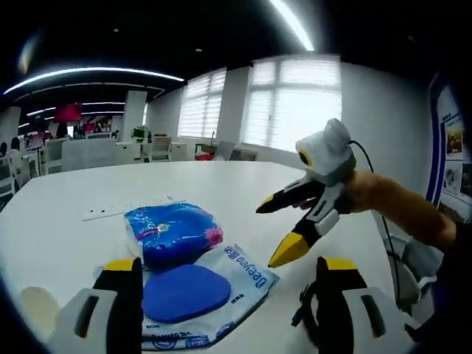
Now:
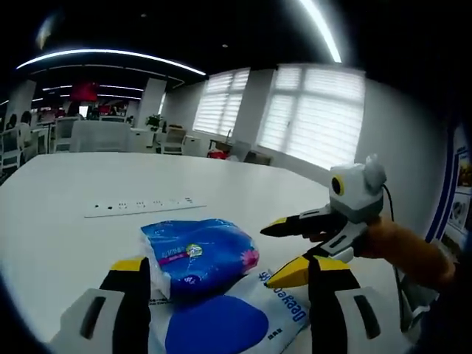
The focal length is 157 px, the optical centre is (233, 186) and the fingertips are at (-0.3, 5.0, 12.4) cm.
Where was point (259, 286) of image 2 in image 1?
[224, 258]
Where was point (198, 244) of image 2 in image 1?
[167, 223]
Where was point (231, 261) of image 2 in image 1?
[194, 235]
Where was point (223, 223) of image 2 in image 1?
[188, 206]
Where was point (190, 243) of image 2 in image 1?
[160, 222]
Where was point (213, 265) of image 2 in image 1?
[178, 238]
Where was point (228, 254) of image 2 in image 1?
[192, 230]
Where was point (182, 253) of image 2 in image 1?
[154, 229]
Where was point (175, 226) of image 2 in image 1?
[149, 210]
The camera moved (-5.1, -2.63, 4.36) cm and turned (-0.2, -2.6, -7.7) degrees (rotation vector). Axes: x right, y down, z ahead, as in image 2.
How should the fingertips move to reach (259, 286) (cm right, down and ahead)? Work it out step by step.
In image 1: (224, 258)
Lens distortion: too large to triangulate
Depth by eye: about 16.9 cm
Right of the camera: about 3.3 cm
Down from the camera: about 12.8 cm
From the fingertips = (right, down, depth) - fingertips = (3.3, 12.8, 16.9) - (-0.3, 5.0, 12.4) = (3.6, 7.8, 4.5) cm
If I closed now, would that point be between the fingertips? no
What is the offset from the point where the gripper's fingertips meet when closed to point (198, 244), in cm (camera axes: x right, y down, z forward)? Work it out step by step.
In image 1: (167, 223)
Lens distortion: small
Without the rotation = (167, 223) rotated by (0.2, 2.6, 7.7) degrees = (171, 213)
Parallax in y = 213 - 244 = -31 px
Pixels from centre = 213 - 186 = 27 px
Depth = (focal length * move down - pixels from centre * move ahead) / parallax = (157 * (-2.63) - 27 * 4.36) / (-31) = (-412.91 - 117.72) / (-31) = -530.63 / (-31) = 17.1 cm
Right of the camera: about -4.0 cm
Down from the camera: about 6.7 cm
From the fingertips = (right, down, depth) - fingertips = (-4.0, 6.7, 17.1) - (-0.3, 5.0, 12.4) = (-3.7, 1.7, 4.7) cm
If I closed now, would that point be between the fingertips? no
